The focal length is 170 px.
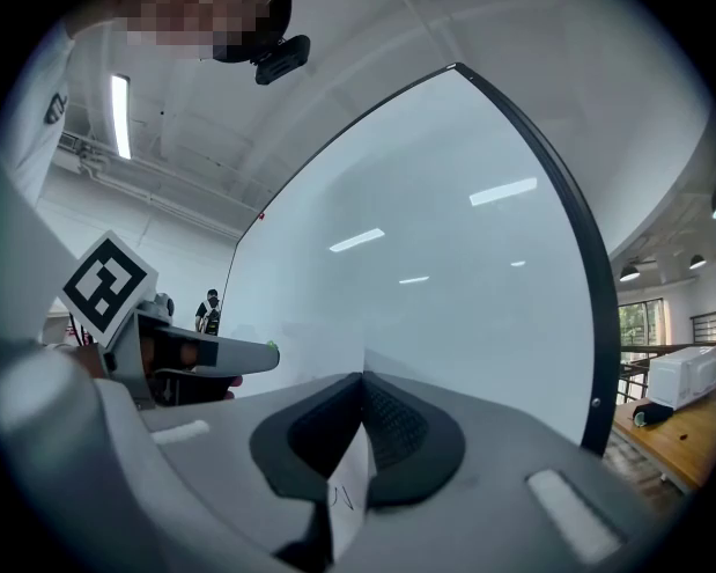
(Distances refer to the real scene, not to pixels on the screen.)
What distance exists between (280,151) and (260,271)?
9.259 feet

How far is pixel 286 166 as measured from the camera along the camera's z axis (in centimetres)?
242.5

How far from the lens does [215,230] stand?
286.7 centimetres

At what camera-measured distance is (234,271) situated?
2.445 feet

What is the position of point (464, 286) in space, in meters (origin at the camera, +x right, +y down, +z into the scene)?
(0.076, 0.000, 0.113)

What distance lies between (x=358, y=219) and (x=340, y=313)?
0.381ft

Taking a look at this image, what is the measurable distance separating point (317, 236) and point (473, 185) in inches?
8.56

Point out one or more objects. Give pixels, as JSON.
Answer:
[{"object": "person", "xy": [209, 311]}, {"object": "paper", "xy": [353, 482]}]

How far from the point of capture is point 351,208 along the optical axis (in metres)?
0.23

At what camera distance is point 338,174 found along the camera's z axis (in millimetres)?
279

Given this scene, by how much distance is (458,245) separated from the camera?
0.400 feet

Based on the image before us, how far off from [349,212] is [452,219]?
13.8 centimetres

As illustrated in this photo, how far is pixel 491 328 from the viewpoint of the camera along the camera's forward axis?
95mm

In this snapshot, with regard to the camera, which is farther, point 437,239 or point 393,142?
point 393,142

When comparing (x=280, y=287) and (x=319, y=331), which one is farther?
(x=280, y=287)

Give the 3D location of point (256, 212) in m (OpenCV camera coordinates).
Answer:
(-2.226, -1.605, 3.345)

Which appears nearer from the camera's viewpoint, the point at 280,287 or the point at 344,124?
the point at 280,287

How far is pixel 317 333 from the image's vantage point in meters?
0.21
